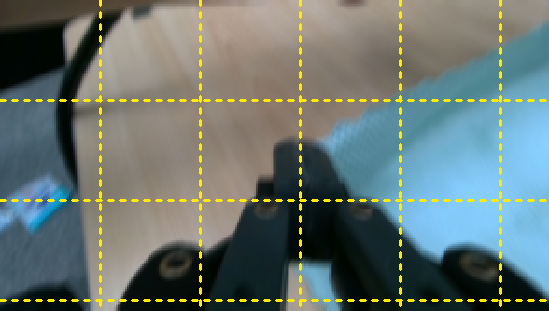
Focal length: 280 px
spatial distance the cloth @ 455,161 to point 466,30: 15.3 centimetres
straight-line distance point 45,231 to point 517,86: 119.9 centimetres
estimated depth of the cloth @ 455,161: 16.6 centimetres
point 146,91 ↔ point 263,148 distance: 11.3 centimetres
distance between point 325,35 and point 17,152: 136.0 centimetres
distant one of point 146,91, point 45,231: Point 45,231
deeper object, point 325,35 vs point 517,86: Point 325,35
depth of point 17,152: 110.3 centimetres
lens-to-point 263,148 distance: 18.4 centimetres
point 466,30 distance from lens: 24.6 centimetres
